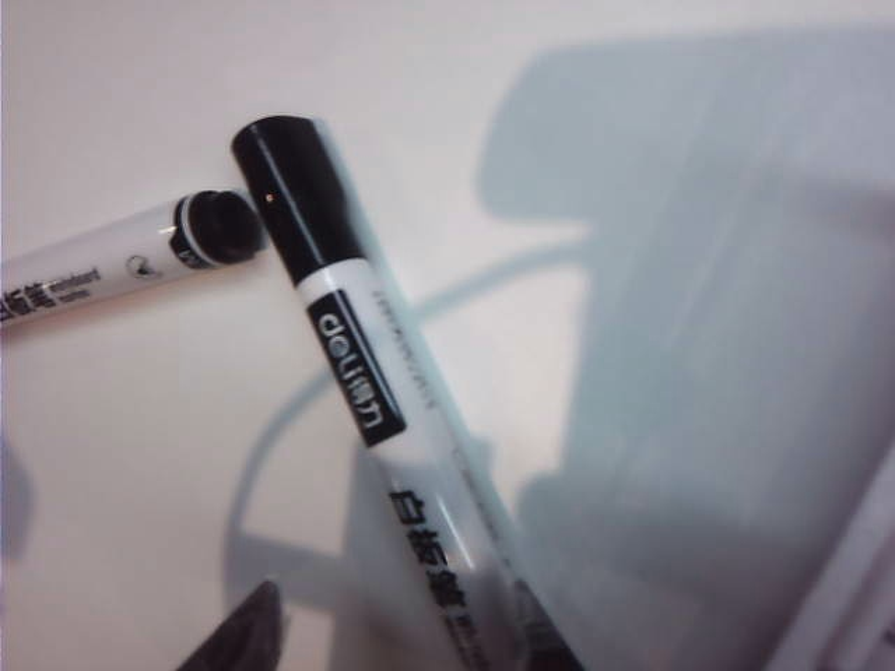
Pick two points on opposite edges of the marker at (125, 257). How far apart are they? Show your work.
Real size ≈ 1.4 cm
Opposite edges: (116, 223), (135, 290)
Size in pixels = sqrt((135 - 116)^2 + (290 - 223)^2) = 70 px
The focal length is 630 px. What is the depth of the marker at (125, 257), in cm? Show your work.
Depth = focal length * real size / size in pixels = 630 * 1.4 / 70 = 12.6 cm
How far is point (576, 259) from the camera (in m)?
0.108
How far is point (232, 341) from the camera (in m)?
0.137
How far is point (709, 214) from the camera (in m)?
0.100
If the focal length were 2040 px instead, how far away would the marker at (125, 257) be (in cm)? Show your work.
Depth = focal length * real size / size in pixels = 2040 * 1.4 / 70 = 40.8 cm
